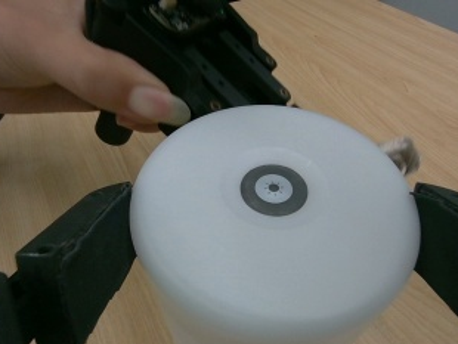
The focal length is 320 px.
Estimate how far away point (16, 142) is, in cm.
28.1
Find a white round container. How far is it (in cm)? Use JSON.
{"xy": [275, 225], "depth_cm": 7.6}
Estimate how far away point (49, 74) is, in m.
0.135
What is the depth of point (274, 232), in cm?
7.5
